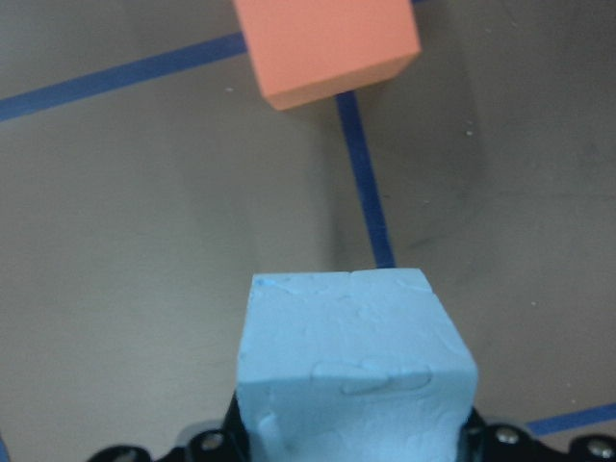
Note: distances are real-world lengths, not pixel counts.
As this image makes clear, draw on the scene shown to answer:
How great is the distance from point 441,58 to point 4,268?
24.6 cm

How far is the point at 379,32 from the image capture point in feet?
0.518

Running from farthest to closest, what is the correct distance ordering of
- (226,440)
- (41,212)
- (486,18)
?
1. (41,212)
2. (486,18)
3. (226,440)

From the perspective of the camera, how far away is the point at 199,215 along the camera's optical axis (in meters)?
0.228

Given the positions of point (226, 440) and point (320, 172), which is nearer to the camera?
point (226, 440)

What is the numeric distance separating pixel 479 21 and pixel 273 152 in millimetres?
115

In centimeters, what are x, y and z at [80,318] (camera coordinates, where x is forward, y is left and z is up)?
(23.9, 12.3, -4.7)

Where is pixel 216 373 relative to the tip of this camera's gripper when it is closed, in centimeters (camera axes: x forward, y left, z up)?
(8.3, 6.3, -2.0)

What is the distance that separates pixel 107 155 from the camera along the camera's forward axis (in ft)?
0.732

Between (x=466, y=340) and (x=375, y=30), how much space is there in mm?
163

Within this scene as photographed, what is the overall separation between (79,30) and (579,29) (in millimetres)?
237

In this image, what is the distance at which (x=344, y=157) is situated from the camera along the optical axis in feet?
0.726

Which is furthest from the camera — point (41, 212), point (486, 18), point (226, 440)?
point (41, 212)

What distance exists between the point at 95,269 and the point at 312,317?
15.5cm

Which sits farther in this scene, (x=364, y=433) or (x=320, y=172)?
(x=320, y=172)

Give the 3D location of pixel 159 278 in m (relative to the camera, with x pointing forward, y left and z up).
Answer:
(0.234, 0.079, -0.025)

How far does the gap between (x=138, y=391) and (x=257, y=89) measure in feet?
0.570

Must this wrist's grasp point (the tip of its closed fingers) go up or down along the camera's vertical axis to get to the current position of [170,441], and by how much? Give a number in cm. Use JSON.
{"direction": "down", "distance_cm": 6.1}

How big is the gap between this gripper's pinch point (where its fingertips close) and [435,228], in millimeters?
103

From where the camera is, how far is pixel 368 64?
16.1cm

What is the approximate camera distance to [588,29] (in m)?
0.209

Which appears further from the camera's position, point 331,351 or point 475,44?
point 475,44

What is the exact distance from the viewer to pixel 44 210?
9.00 inches

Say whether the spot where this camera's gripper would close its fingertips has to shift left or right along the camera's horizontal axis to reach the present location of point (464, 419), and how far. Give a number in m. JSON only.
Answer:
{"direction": "right", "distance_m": 0.027}

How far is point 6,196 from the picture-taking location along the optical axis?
0.747 feet

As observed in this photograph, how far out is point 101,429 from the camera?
0.822 ft

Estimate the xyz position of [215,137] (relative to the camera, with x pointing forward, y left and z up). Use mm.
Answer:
(220, 47, 46)
